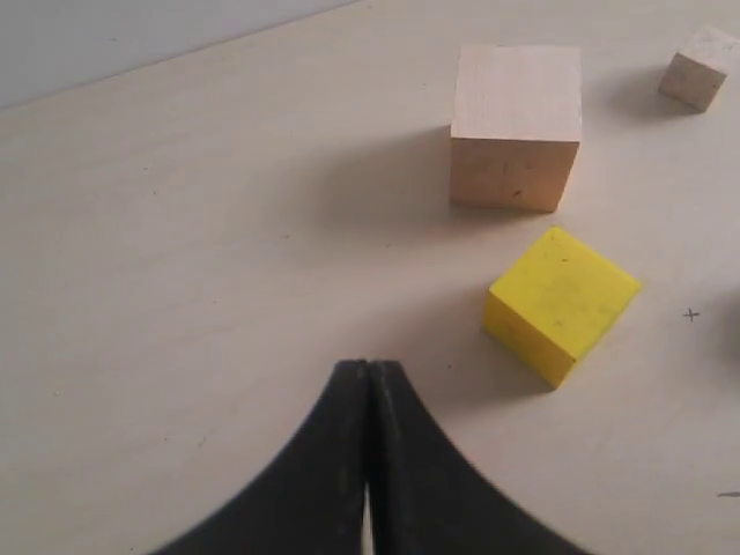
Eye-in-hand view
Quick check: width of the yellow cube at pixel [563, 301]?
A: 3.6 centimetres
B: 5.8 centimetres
B: 5.8 centimetres
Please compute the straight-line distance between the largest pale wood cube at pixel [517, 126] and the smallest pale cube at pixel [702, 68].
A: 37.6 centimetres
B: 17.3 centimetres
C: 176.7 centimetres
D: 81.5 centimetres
B: 17.3 centimetres
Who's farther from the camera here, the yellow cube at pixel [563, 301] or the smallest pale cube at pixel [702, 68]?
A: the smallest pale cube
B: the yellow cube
A: the smallest pale cube
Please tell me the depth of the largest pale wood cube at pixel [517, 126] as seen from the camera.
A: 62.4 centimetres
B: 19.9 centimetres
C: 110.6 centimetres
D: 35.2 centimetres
D: 35.2 centimetres
